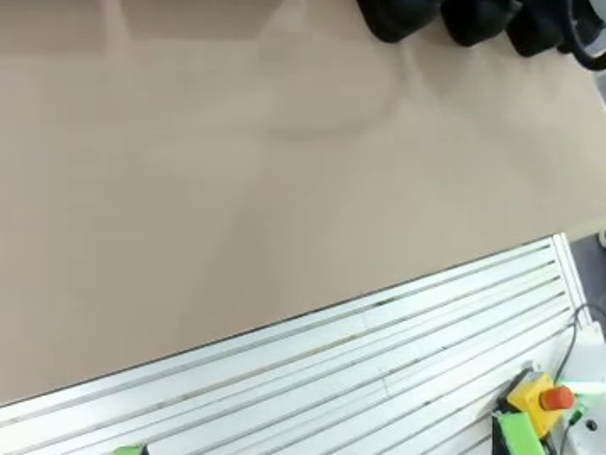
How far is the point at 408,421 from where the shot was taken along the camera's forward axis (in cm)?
77.7

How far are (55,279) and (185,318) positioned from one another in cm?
11.5

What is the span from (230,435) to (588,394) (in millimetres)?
597

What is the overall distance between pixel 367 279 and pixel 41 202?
32.7 cm

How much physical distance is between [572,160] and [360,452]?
1.870 feet

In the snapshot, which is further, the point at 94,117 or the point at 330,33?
the point at 330,33

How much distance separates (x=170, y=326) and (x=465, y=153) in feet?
1.496

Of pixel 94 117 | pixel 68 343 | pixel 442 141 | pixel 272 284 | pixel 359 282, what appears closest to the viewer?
pixel 68 343

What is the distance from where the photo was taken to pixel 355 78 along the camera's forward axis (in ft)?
2.285

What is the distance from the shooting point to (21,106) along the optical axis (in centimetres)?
47.3

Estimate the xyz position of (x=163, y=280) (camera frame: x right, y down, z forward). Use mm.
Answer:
(-116, 44, 504)

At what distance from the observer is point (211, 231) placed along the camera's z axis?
1.777ft

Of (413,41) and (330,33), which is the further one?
(413,41)

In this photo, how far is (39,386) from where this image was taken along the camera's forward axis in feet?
1.392

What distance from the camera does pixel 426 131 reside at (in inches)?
29.16

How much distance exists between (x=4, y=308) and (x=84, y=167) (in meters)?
0.135

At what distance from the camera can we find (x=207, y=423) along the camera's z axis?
631 mm

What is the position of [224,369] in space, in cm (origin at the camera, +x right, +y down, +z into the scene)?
(-8.6, 15.5, 66.0)

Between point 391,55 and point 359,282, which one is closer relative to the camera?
point 359,282

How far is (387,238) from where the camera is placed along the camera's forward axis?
656 mm

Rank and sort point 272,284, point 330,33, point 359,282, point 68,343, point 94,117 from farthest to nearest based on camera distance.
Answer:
point 330,33, point 359,282, point 272,284, point 94,117, point 68,343

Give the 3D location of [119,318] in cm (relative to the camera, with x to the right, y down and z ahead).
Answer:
(-14.7, 7.1, 47.5)

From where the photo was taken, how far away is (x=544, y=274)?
3.353ft
